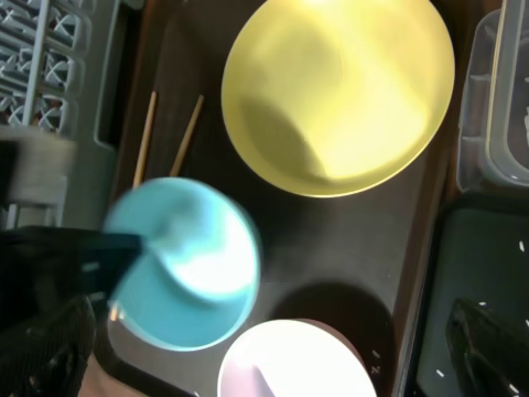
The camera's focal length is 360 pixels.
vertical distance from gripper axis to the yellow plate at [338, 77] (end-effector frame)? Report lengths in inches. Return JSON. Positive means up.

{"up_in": 1.5}

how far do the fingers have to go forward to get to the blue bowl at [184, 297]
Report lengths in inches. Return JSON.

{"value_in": 6.5}

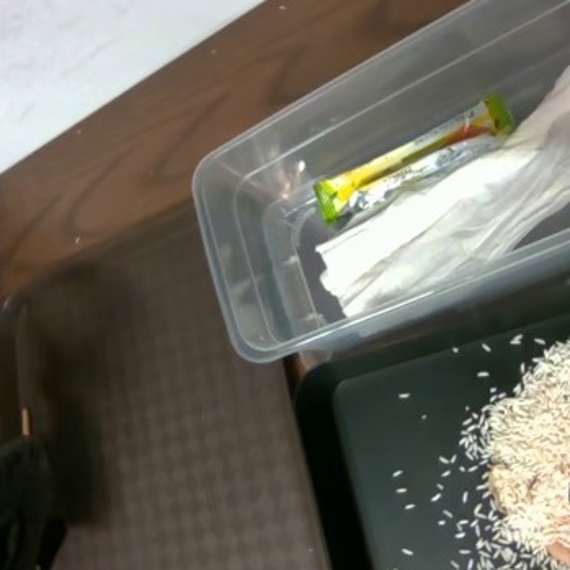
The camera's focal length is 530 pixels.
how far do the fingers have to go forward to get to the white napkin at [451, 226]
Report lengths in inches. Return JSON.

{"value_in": 10.1}

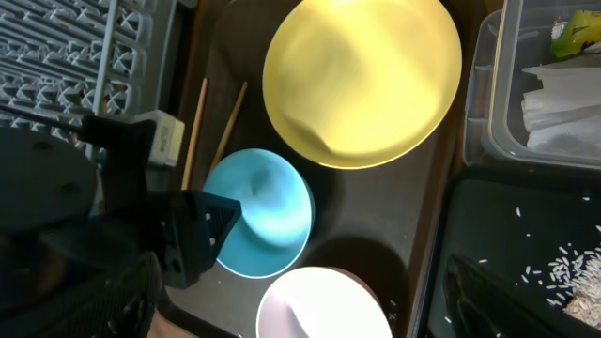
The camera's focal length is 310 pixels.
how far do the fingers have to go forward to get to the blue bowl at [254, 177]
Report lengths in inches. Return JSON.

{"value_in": 8.6}

